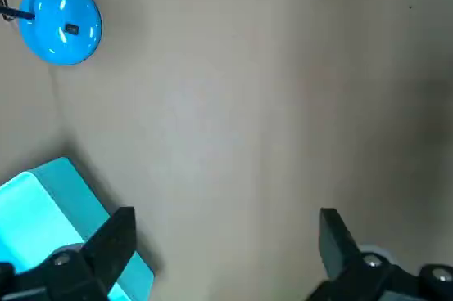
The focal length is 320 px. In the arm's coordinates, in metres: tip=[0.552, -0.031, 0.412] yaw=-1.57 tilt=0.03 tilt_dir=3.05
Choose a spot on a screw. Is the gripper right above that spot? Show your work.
Screw: pixel (440, 273)
Where the gripper would land: (246, 101)
Gap right in the picture ≈ 0.065 m
Gap up in the picture ≈ 0.015 m (measured parallel to the ground, though from here the point appears below the landing spot)
Picture right, in the arm's axes = (cos(yaw), sin(yaw)) = (cos(-1.57), sin(-1.57)) = (0.001, -1.000)
Picture up, in the arm's axes = (-sin(yaw), cos(yaw)) = (1.000, 0.001)
Move = gap right · picture right + gap up · picture up = 0.065 · (0.001, -1.000) + 0.015 · (1.000, 0.001) = (0.015, -0.065) m
Goal = tip + move = (0.552, -0.031) + (0.015, -0.065) = (0.567, -0.096) m
Distance to move = √(0.015² + (-0.065)²) = 0.067 m
Lined up (within 0.02 m)? 0.067 ≥ 0.02, so no
